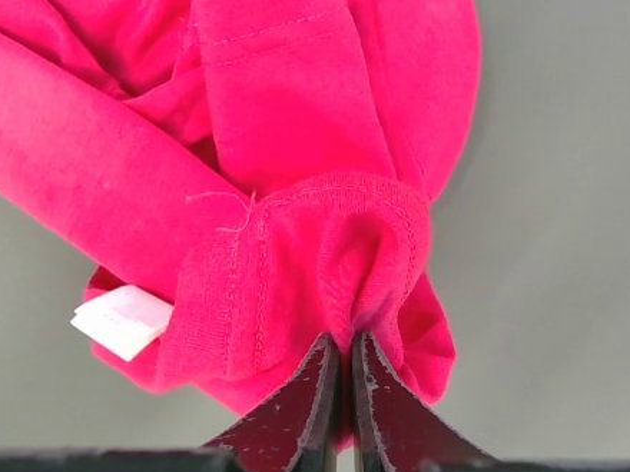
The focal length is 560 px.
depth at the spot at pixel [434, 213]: 25.0 centimetres
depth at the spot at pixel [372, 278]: 14.5 centimetres
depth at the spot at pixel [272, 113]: 20.4 centimetres
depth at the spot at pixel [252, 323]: 15.6 centimetres
